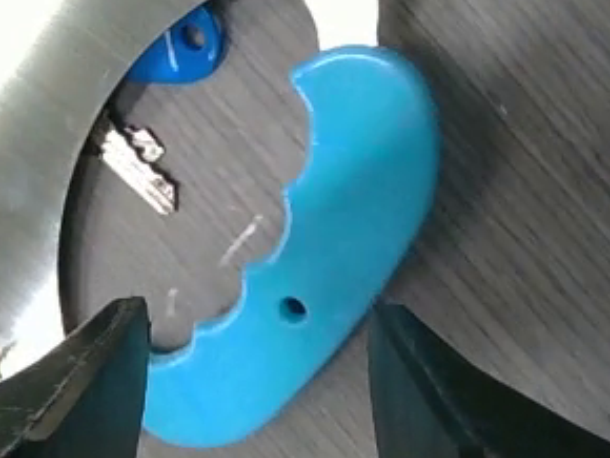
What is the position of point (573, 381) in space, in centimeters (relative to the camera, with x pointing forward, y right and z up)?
(17.6, 5.6, -3.2)

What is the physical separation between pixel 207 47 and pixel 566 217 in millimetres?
83

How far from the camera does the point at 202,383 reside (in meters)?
0.188

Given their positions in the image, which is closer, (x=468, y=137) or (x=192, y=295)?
(x=468, y=137)

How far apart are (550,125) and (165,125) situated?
0.086m

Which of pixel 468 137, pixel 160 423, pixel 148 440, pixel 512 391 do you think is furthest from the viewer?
pixel 148 440

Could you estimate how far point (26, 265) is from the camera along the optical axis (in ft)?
0.707

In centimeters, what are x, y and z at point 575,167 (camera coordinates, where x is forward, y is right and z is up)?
(16.3, 5.3, 1.2)

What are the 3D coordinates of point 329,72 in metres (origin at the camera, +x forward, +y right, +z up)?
(0.155, 0.004, 0.029)

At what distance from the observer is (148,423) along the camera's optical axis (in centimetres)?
20.0

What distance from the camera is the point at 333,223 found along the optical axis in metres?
0.164

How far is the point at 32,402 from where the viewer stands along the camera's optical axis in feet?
0.310

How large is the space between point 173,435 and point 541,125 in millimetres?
111

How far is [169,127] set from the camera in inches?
7.56

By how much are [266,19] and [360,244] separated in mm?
53

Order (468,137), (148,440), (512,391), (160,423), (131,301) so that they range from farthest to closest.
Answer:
(148,440) > (160,423) > (468,137) > (131,301) > (512,391)

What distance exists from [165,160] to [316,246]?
49mm

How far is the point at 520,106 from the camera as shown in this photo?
164 mm

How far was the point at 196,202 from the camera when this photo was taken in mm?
195

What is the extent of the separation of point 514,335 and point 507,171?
1.40 inches

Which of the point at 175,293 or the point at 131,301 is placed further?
the point at 175,293

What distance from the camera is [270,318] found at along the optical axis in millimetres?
176

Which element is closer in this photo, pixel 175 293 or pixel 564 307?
pixel 564 307
